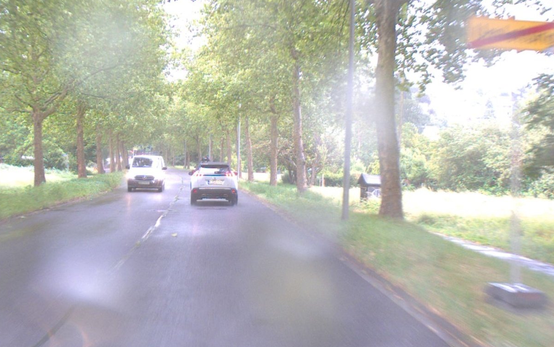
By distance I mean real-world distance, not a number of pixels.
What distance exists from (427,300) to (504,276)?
197 centimetres

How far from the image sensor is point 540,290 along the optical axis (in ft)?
29.1

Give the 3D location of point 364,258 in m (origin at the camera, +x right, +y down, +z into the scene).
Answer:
(1.39, 1.29, 11.98)

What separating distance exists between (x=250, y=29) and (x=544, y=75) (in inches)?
725

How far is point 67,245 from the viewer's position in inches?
528

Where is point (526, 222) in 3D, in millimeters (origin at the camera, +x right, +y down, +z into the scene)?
(10211, 1885, 30998)

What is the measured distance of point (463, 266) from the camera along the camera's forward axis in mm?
10440

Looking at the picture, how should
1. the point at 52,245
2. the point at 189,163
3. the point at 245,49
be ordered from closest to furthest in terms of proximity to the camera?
the point at 52,245, the point at 189,163, the point at 245,49

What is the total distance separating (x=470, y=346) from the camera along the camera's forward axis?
6.47 m

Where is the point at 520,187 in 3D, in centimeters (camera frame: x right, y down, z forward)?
(2309, 129, 7172)

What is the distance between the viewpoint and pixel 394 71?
2356cm

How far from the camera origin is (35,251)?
12.6 meters

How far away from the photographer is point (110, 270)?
10.5 meters

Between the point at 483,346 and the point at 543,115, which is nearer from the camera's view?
the point at 483,346

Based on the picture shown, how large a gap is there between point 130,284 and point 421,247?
5.37 metres

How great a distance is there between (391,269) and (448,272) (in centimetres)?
89

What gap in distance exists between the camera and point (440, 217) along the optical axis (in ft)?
114

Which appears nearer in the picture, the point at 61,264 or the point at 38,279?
the point at 38,279

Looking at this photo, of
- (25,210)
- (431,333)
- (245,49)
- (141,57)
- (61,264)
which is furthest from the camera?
(141,57)

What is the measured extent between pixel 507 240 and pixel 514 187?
46.5 m

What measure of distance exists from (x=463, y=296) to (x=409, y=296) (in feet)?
2.66

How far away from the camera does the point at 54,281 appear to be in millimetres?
9427

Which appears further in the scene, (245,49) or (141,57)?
(141,57)
